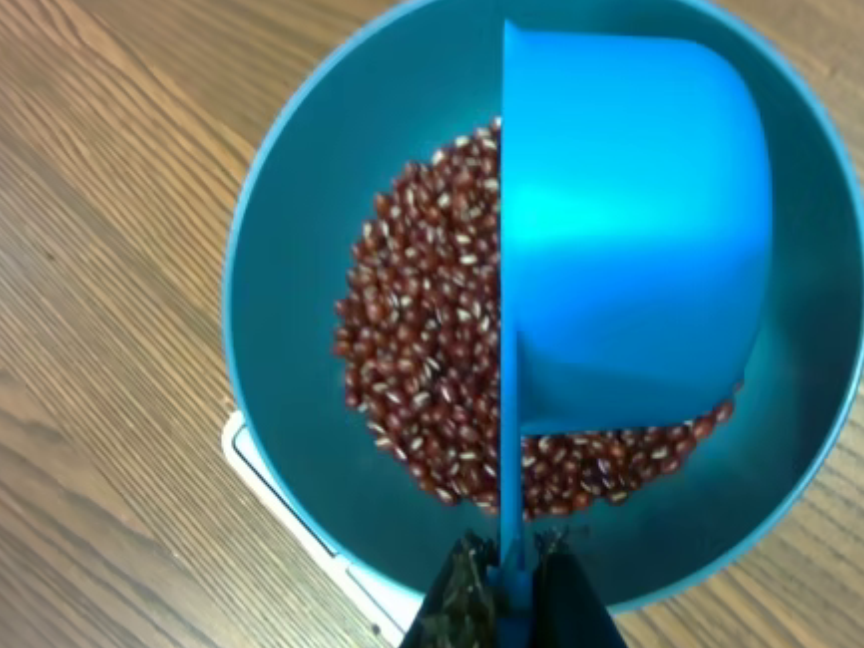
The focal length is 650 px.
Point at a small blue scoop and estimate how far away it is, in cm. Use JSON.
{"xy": [637, 180], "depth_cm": 9.8}
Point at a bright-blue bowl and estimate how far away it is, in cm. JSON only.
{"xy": [402, 90], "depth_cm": 19.5}
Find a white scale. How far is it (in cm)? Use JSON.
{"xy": [392, 621], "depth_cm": 25.3}
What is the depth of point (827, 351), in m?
0.160
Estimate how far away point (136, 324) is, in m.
0.305
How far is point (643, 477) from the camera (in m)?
0.205
